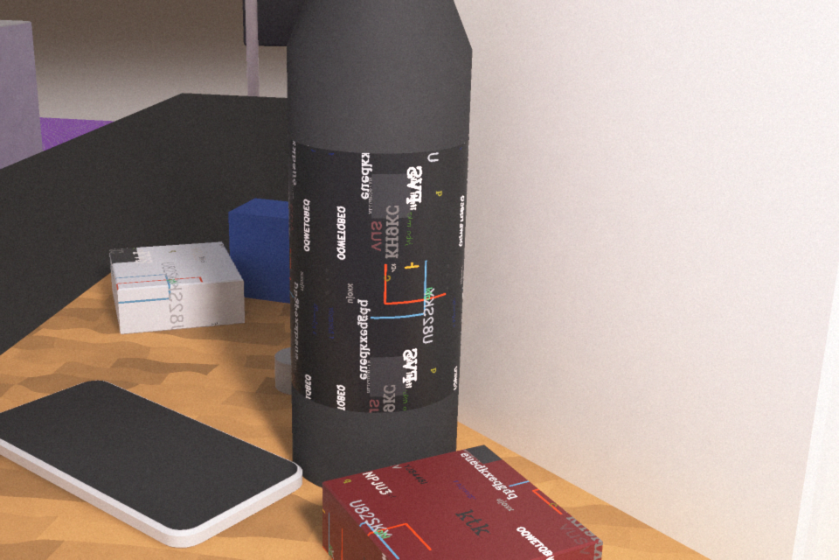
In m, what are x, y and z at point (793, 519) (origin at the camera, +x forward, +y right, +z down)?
(0.384, 0.136, 0.087)

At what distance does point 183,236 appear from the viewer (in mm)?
824

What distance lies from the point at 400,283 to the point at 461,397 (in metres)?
0.114

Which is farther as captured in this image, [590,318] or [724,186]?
[590,318]

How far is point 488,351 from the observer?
500mm

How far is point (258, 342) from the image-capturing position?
24.41 inches

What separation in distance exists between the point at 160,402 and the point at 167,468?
0.087m

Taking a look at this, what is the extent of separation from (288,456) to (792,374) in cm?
22.9

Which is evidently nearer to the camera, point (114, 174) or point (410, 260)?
point (410, 260)

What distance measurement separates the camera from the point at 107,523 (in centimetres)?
43.1

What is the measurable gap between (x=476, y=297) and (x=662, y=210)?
0.121 metres

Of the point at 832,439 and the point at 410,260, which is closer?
the point at 832,439

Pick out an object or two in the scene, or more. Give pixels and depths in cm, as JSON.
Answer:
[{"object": "box", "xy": [176, 287], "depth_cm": 62.7}]

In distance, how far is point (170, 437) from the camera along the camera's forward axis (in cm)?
48.6

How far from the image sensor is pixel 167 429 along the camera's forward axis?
0.494m

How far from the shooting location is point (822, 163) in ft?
1.145

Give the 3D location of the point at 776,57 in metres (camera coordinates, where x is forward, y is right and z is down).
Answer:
(0.355, 0.120, -0.075)

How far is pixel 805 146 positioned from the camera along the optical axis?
1.158 ft
